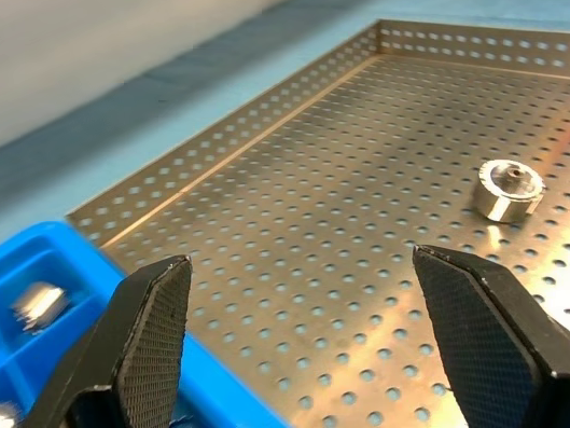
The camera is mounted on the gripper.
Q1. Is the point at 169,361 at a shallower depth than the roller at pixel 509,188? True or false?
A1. true

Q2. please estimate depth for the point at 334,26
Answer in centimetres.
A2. about 59.0 centimetres

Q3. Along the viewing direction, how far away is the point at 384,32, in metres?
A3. about 0.482 metres

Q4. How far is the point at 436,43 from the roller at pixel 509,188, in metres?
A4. about 0.246 metres

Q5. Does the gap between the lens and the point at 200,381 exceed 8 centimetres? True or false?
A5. true

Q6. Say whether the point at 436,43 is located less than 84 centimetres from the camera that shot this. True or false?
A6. true

